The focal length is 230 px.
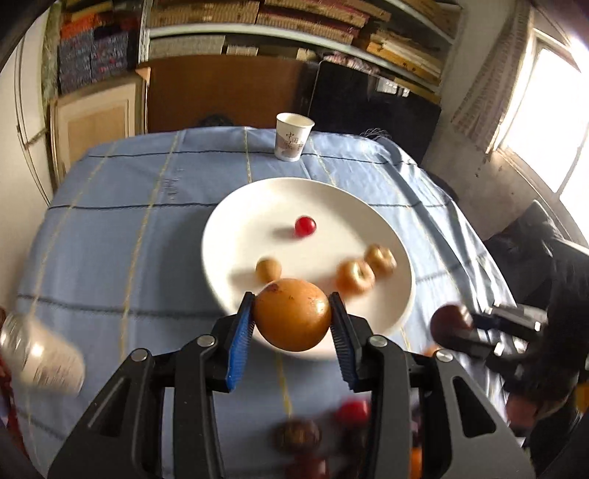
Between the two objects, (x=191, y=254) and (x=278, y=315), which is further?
(x=191, y=254)

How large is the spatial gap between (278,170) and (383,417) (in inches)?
16.16

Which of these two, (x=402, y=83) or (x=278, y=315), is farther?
(x=402, y=83)

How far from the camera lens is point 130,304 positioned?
0.632 ft

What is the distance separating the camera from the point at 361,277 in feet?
0.775

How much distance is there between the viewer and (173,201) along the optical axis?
0.301 metres

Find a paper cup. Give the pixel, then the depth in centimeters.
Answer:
(293, 136), 39.3 centimeters

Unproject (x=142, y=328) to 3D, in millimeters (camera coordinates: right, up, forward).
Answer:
(-152, -86, 182)

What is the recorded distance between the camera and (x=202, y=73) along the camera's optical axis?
32.60 inches

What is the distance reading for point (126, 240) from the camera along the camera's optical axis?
240 millimetres

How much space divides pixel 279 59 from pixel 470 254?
3.860ft

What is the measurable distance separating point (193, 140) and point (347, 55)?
3.855 feet

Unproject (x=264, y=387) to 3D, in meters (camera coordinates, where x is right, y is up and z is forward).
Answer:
(-0.025, -0.134, 0.179)

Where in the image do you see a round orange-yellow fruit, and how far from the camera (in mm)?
(293, 319), 98 mm

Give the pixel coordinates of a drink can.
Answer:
[41, 356]

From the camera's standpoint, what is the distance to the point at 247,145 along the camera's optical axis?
0.448 m

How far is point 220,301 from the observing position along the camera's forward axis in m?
0.186

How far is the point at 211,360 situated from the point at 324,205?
301 millimetres

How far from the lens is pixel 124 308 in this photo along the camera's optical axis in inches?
7.40

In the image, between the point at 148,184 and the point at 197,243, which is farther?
the point at 148,184

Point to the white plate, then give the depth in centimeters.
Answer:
(258,206), 30.5 centimeters
